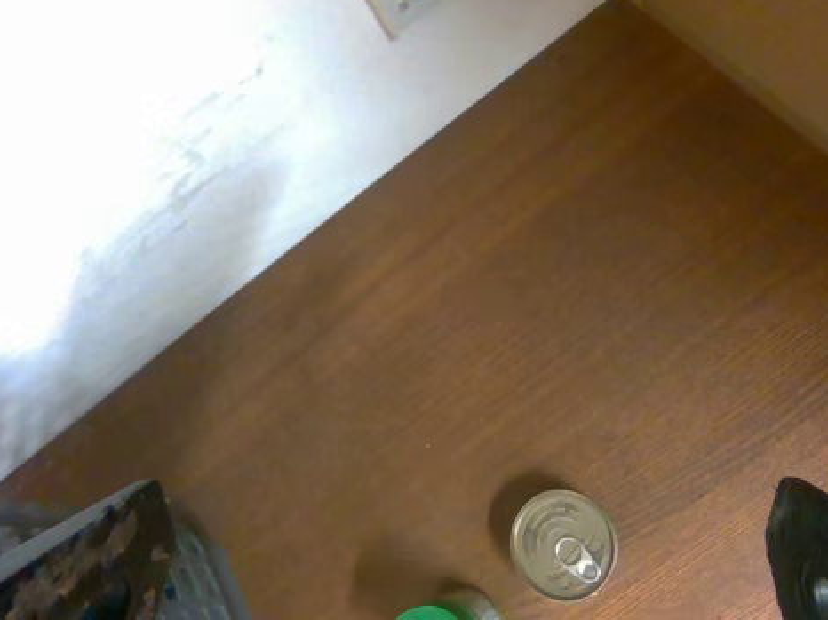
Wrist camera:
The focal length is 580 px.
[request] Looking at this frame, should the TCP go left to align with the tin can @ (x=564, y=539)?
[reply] No
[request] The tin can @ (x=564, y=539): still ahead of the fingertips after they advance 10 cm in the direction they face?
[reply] Yes
